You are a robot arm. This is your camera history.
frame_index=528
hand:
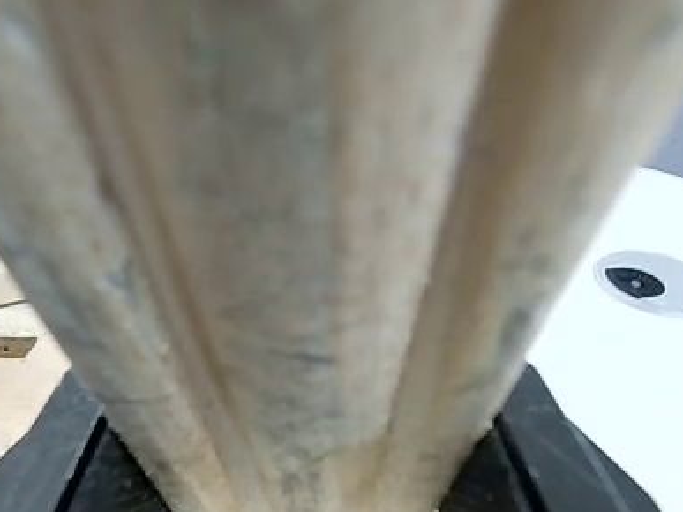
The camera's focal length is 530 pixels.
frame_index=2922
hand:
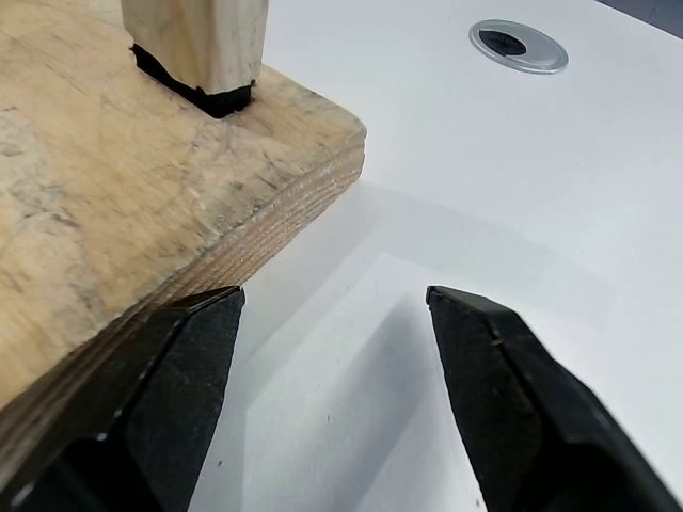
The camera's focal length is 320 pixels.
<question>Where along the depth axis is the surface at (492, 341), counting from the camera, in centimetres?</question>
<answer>7</answer>
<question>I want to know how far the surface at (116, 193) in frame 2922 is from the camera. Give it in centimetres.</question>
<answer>9</answer>
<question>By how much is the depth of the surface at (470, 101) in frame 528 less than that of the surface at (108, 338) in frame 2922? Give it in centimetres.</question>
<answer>3</answer>
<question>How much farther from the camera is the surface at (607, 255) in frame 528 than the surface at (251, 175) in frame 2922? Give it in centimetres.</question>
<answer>17</answer>
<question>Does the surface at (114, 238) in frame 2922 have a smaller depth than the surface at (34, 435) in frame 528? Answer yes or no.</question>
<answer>no</answer>
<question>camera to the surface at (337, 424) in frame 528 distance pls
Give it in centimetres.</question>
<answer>6</answer>
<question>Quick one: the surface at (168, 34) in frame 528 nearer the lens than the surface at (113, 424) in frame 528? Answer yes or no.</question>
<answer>yes</answer>
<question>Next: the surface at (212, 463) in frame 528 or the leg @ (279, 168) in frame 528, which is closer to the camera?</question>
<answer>leg @ (279, 168) in frame 528</answer>
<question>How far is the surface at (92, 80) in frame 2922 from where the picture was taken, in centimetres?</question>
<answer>11</answer>
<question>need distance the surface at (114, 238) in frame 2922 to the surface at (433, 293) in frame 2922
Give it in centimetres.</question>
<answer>9</answer>
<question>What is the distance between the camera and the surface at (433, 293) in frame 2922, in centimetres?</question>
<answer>10</answer>
